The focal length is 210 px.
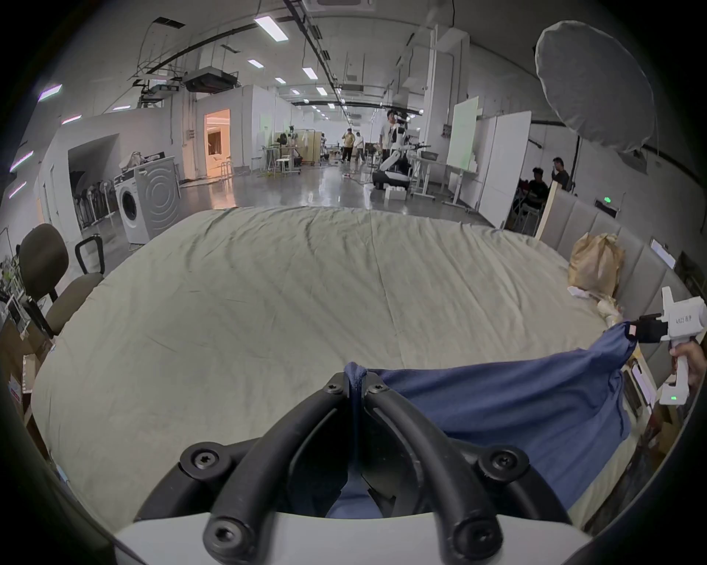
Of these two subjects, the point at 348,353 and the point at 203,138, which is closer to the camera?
the point at 348,353

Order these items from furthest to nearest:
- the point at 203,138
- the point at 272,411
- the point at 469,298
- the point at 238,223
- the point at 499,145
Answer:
1. the point at 203,138
2. the point at 499,145
3. the point at 238,223
4. the point at 469,298
5. the point at 272,411

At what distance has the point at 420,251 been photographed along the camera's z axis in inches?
23.21

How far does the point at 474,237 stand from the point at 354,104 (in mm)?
7073

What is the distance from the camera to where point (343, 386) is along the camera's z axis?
9.0cm

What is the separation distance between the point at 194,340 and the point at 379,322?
1.038 feet

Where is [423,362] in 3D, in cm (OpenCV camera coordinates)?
(10.4, 11.9, 29.0)

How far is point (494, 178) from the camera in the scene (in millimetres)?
2439

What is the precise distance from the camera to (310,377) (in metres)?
0.257

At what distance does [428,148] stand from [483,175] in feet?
7.568

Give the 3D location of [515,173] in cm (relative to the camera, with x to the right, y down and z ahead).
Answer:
(206.0, -140.6, 190.6)

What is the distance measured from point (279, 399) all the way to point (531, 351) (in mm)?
455

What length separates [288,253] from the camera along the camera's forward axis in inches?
20.30

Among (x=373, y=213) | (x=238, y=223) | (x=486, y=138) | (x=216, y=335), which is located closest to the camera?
(x=216, y=335)

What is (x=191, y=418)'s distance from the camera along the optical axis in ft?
0.572

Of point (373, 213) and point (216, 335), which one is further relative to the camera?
point (373, 213)

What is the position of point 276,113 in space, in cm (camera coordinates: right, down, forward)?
(-246.3, -538.8, 491.9)

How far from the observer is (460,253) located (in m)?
0.620

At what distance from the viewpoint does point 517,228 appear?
296.1cm

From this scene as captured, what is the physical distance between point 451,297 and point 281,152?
6165 millimetres

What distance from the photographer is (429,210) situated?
288.3 cm

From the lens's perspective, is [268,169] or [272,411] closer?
[272,411]

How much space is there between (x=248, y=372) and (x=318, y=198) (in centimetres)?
318.8
